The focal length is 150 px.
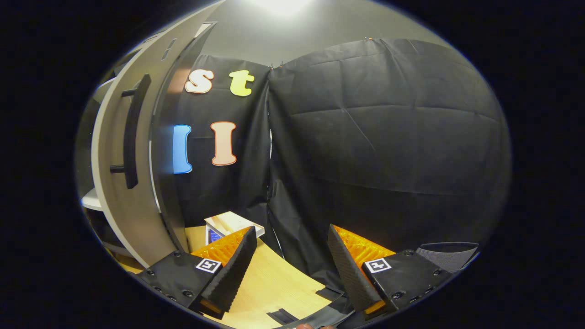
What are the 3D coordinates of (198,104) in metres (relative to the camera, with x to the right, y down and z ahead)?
(-0.553, -0.423, 0.639)

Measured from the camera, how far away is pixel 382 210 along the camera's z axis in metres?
0.50

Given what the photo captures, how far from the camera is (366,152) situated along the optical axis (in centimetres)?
52.9

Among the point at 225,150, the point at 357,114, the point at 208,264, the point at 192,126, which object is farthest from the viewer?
the point at 225,150

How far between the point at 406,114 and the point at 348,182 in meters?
0.42

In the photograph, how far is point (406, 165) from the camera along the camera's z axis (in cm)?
42.3

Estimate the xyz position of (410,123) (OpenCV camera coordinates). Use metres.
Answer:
(0.445, -0.190, 0.388)

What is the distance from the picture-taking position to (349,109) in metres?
0.55

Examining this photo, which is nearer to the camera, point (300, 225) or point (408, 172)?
point (408, 172)

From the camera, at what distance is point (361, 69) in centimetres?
47.1

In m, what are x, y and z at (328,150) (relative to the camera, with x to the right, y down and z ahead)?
(0.164, -0.092, 0.651)

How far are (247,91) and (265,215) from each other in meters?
1.03

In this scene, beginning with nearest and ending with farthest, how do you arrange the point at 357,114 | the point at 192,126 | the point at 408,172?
the point at 408,172, the point at 357,114, the point at 192,126

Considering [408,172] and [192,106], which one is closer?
[408,172]

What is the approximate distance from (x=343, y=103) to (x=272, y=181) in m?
0.75

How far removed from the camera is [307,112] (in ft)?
2.32

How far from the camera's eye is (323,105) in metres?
0.64

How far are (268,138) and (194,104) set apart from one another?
572 millimetres

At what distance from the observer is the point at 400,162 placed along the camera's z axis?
43.8 centimetres

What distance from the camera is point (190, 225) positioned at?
66.0cm

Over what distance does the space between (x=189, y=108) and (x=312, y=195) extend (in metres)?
0.90

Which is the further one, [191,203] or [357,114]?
[191,203]

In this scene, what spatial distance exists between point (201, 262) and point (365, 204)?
0.63 m
